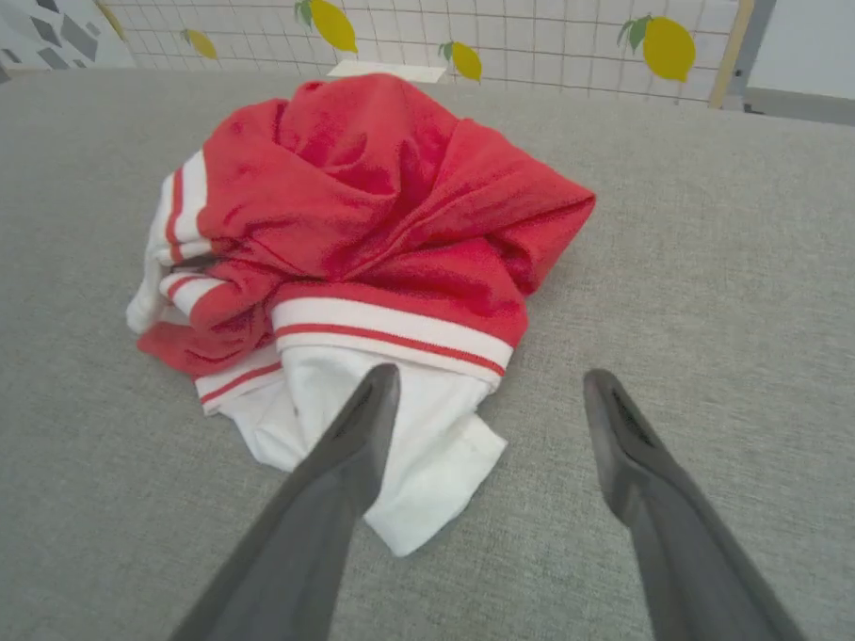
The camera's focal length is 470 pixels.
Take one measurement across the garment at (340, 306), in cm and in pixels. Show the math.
True span ≈ 15.0 cm
Endpoints: (248, 450), (462, 118)
Span in the image = √((462 - 248)² + (450 - 118)²) = 395 px
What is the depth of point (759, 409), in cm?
17.3
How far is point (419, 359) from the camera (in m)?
0.157
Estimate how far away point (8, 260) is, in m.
0.255
